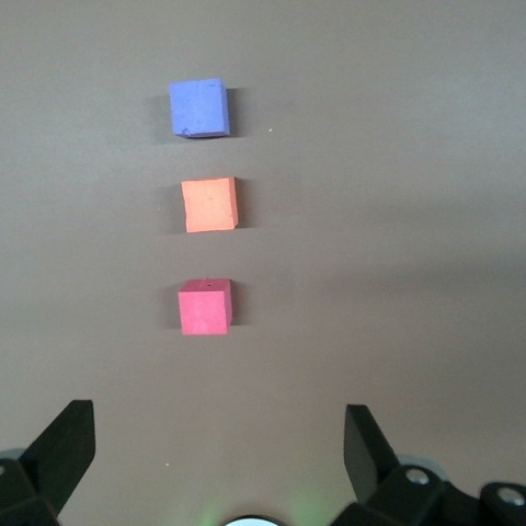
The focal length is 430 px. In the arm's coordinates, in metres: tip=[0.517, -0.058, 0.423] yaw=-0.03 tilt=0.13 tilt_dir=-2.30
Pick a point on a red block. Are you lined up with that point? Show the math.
Red block: at (205, 298)
Where the gripper would land: (265, 254)
Gap right in the picture ≈ -0.075 m
Gap up in the picture ≈ -0.048 m
Picture right, in the arm's axes = (cos(yaw), sin(yaw)) = (cos(-0.03), sin(-0.03)) = (1.000, -0.030)
Picture up, in the arm's axes = (-sin(yaw), cos(yaw)) = (0.030, 1.000)
Move = gap right × picture right + gap up × picture up = -0.075 × (1.000, -0.030) + (-0.048) × (0.030, 1.000) = (-0.076, -0.046) m
Goal = tip + move = (0.517, -0.058) + (-0.076, -0.046) = (0.441, -0.104) m
Length of the move = √((-0.076)² + (-0.046)²) = 0.089 m
Lined up (within 0.02 m)? 0.089 ≥ 0.02, so no
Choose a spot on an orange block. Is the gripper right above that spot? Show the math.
Orange block: at (210, 197)
Where the gripper would land: (265, 254)
Gap right in the picture ≈ -0.062 m
Gap up in the picture ≈ 0.079 m
Picture right, in the arm's axes = (cos(yaw), sin(yaw)) = (cos(-0.03), sin(-0.03)) = (1.000, -0.030)
Picture up, in the arm's axes = (-sin(yaw), cos(yaw)) = (0.030, 1.000)
Move = gap right × picture right + gap up × picture up = -0.062 × (1.000, -0.030) + 0.079 × (0.030, 1.000) = (-0.060, 0.081) m
Goal = tip + move = (0.517, -0.058) + (-0.060, 0.081) = (0.457, 0.023) m
Length of the move = √((-0.060)² + 0.081²) = 0.101 m
Lined up (within 0.02 m)? 0.101 ≥ 0.02, so no
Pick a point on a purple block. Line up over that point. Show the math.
Purple block: at (197, 101)
Where the gripper would land: (265, 254)
Gap right in the picture ≈ -0.074 m
Gap up in the picture ≈ 0.191 m
Picture right, in the arm's axes = (cos(yaw), sin(yaw)) = (cos(-0.03), sin(-0.03)) = (1.000, -0.030)
Picture up, in the arm's axes = (-sin(yaw), cos(yaw)) = (0.030, 1.000)
Move = gap right × picture right + gap up × picture up = -0.074 × (1.000, -0.030) + 0.191 × (0.030, 1.000) = (-0.068, 0.193) m
Goal = tip + move = (0.517, -0.058) + (-0.068, 0.193) = (0.449, 0.135) m
Length of the move = √((-0.068)² + 0.193²) = 0.205 m
Lined up already (within 0.02 m)? 0.205 ≥ 0.02, so no
